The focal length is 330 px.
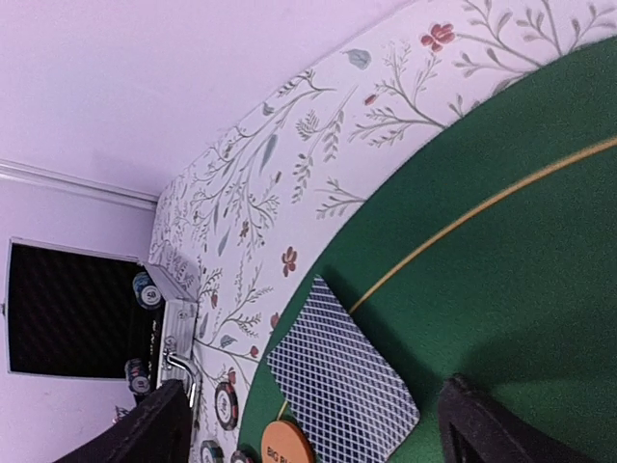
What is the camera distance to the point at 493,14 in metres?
0.10

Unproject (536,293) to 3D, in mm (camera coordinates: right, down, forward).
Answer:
(67, 19, 81)

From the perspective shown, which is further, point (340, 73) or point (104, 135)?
point (104, 135)

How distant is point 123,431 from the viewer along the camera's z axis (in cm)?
6.2

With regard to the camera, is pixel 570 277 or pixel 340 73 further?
pixel 340 73

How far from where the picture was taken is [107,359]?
42.3cm

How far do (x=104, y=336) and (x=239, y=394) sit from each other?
34.3 centimetres

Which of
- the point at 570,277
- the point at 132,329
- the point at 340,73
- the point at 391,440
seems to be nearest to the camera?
the point at 570,277

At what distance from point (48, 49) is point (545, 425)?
14.82 inches

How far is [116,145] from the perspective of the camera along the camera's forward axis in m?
0.39

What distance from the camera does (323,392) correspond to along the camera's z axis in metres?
0.14

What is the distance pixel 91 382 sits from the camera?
1.748 feet

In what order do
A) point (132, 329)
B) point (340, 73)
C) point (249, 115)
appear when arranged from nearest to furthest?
point (340, 73)
point (249, 115)
point (132, 329)

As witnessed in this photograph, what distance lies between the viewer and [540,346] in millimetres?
76

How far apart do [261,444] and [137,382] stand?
0.32 m

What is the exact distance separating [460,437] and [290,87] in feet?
0.79

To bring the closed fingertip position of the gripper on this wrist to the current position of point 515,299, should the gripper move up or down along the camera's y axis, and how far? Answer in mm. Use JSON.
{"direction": "up", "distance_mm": 31}

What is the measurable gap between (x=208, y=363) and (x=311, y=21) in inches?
10.96

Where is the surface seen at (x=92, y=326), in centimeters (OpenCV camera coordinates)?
(-33.0, 14.6, 40.8)

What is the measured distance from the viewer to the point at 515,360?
81 mm

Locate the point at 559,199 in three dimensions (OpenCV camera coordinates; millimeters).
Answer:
(75, -9, 79)

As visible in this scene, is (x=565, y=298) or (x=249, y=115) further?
(x=249, y=115)

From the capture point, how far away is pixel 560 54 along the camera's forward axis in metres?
0.08

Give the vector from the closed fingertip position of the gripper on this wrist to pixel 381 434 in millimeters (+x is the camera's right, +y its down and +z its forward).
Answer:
(26, 26, 15)

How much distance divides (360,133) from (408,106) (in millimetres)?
31

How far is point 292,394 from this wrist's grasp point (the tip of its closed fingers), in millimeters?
65

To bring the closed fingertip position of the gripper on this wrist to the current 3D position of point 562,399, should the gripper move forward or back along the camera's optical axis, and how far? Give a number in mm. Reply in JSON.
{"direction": "back", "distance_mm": 28}
